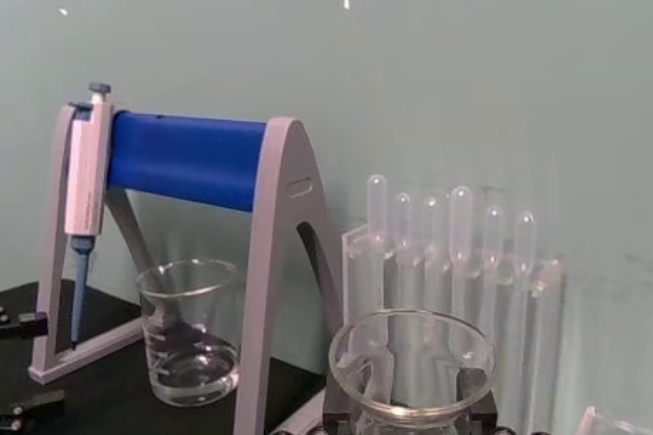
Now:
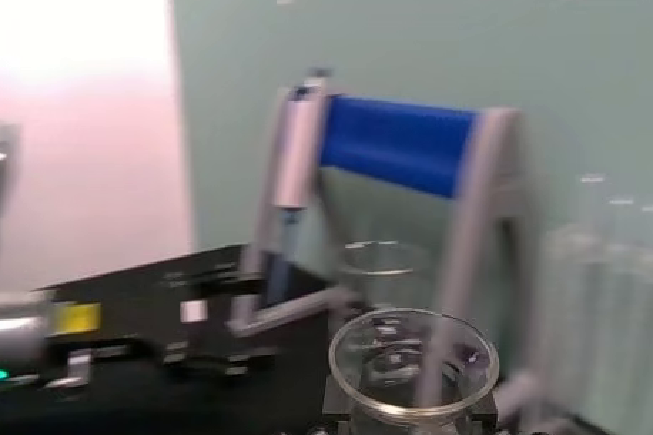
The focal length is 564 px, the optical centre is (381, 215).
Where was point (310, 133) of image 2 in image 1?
[96, 153]
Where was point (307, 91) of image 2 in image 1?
[90, 109]
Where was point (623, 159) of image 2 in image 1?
[408, 159]
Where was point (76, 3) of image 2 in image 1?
out of view
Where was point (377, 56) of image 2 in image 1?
[168, 69]
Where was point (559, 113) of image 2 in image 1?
[349, 120]
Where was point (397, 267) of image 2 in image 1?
[208, 285]
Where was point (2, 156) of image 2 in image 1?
out of view
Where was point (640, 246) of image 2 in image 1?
[426, 238]
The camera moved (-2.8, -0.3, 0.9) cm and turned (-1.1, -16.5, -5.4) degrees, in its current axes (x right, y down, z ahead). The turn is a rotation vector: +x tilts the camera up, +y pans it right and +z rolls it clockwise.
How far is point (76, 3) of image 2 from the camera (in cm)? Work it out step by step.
In image 1: out of view, so can't triangulate
Depth ≈ 88.9 cm
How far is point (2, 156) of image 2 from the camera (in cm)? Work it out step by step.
In image 1: out of view, so can't triangulate
Depth ≈ 28.8 cm
